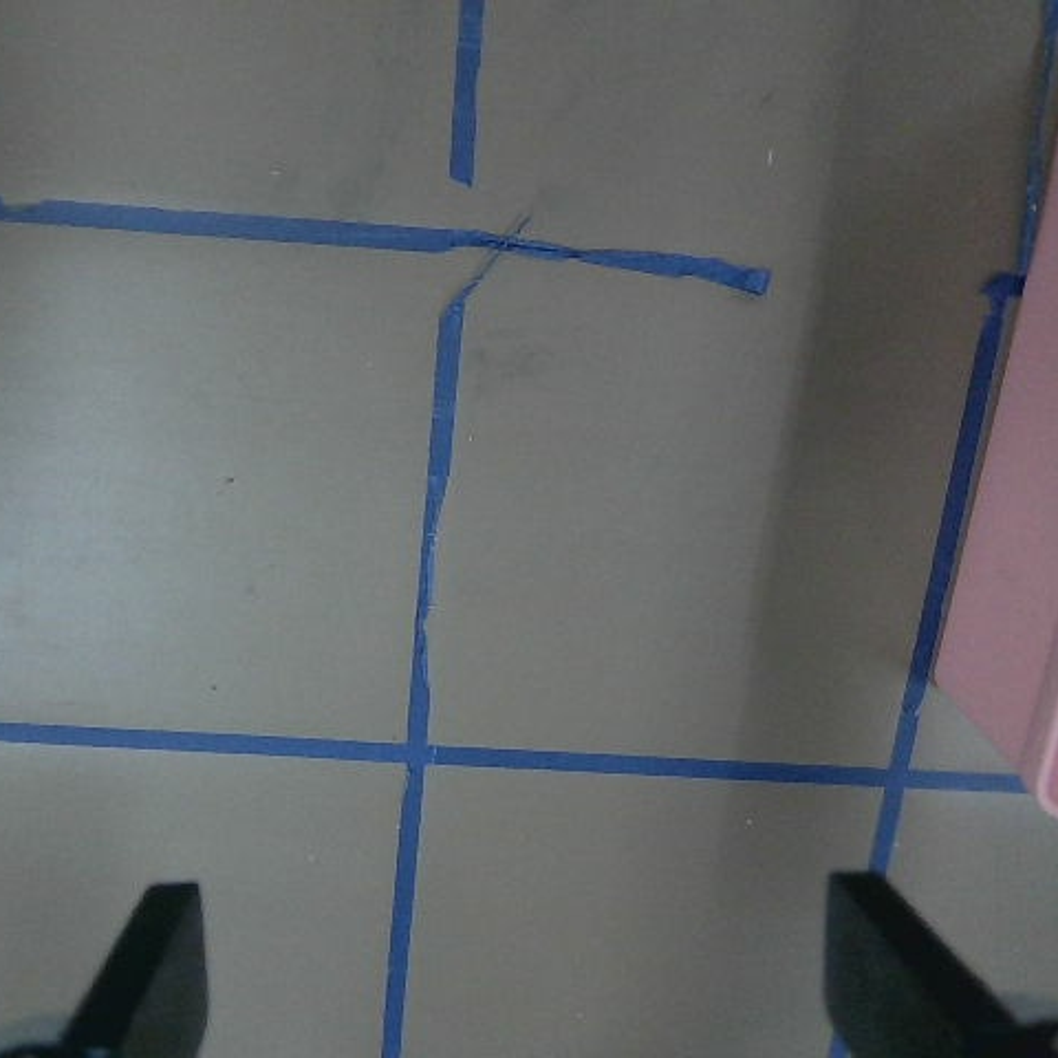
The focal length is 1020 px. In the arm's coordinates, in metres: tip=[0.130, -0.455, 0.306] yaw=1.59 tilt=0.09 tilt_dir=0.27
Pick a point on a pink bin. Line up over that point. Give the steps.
Pink bin: pixel (1037, 638)
Spot straight below the gripper: (446, 528)
Offset right in the image ≈ 0.232 m
Offset up in the image ≈ -0.037 m
Image right, in the arm's axes = (cos(yaw), sin(yaw)) = (cos(1.59), sin(1.59)) = (-0.019, 1.000)
Image up, in the arm's axes = (-sin(yaw), cos(yaw)) = (-1.000, -0.019)
Move = offset right × image right + offset up × image up = 0.232 × (-0.019, 1.000) + (-0.037) × (-1.000, -0.019) = (0.033, 0.233) m
Goal = tip + move = (0.130, -0.455) + (0.033, 0.233) = (0.163, -0.222) m
Distance to move = √(0.033² + 0.233²) = 0.235 m
Lined up to begin with (within 0.02 m)? 0.235 ≥ 0.02, so no
